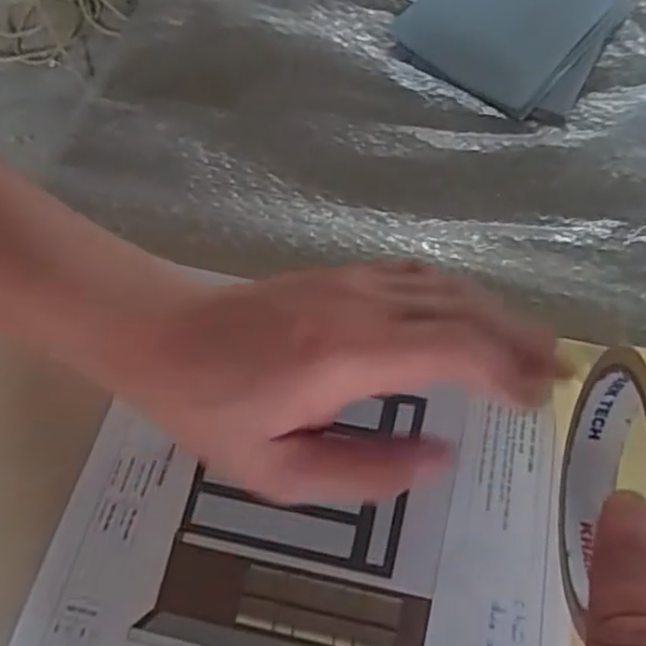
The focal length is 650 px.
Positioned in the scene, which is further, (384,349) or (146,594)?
(146,594)

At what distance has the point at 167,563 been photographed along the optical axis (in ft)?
0.96

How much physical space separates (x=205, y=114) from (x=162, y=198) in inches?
2.97

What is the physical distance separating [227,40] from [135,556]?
33.5 cm

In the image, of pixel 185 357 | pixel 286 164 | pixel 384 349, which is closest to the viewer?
pixel 384 349

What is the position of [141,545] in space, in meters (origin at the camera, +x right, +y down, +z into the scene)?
(-0.073, 0.088, 0.296)

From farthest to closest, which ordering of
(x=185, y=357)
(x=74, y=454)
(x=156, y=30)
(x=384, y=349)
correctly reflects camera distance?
(x=156, y=30), (x=74, y=454), (x=185, y=357), (x=384, y=349)

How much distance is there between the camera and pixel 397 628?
0.27m

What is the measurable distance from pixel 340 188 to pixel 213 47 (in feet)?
0.51

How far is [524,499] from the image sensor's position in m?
0.28

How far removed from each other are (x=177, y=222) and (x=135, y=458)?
0.473ft

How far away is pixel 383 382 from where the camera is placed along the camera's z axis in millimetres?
229

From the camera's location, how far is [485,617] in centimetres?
27.0

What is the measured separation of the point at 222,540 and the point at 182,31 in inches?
13.76

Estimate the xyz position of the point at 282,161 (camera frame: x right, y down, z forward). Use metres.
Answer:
(-0.025, -0.105, 0.407)

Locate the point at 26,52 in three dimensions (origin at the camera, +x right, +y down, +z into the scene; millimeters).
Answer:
(-744, -691, 1633)

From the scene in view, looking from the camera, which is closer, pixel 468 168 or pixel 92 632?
pixel 92 632

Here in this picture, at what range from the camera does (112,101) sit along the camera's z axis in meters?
0.44

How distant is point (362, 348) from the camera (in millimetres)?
225

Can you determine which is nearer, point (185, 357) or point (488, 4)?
point (185, 357)

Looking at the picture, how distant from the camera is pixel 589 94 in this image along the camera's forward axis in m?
0.40

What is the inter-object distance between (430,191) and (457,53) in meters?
0.11

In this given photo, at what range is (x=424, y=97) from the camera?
41.1cm
